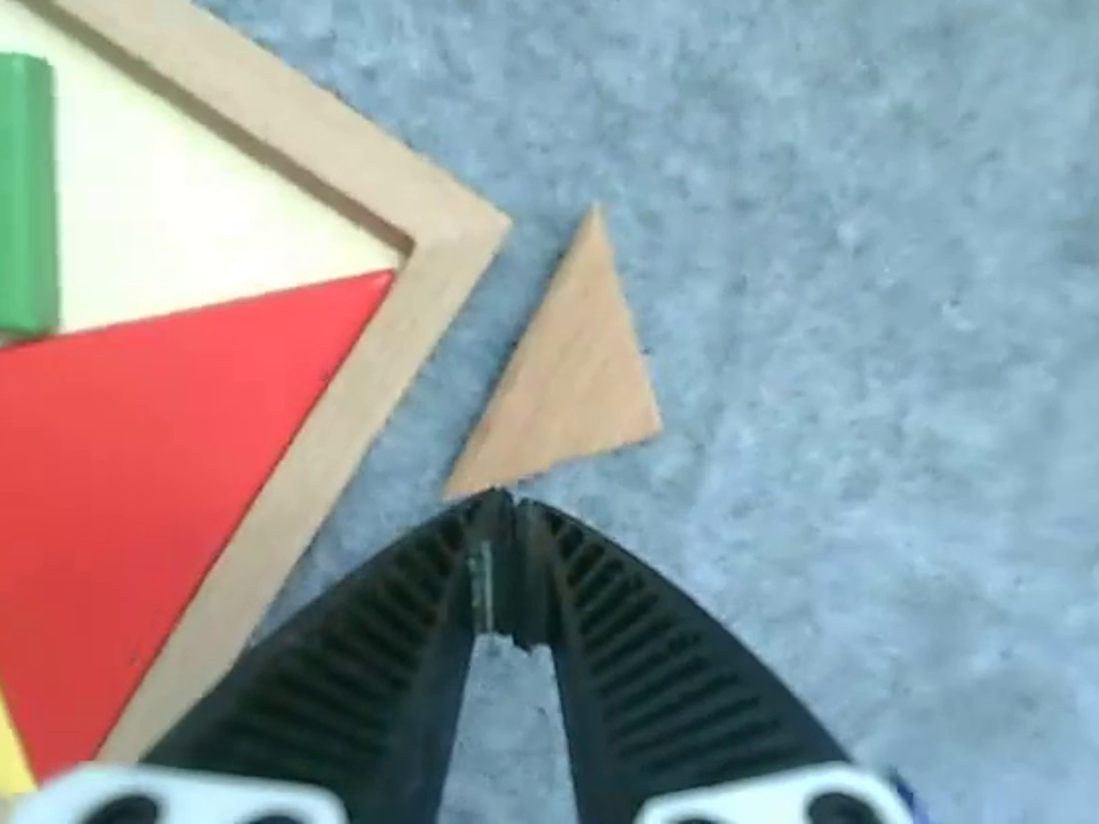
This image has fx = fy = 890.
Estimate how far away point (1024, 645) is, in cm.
15.1
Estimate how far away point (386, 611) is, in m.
0.098
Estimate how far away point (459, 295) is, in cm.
12.4
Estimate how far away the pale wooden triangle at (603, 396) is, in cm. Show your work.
Real size: about 2.5 cm
Edges: (515, 350), (658, 425)
Size in pixels = sqrt((658 - 515)^2 + (425 - 350)^2) = 161 px
Distance = focal length * real size / size in pixels = 890 * 2.5 / 161 = 13.8 cm
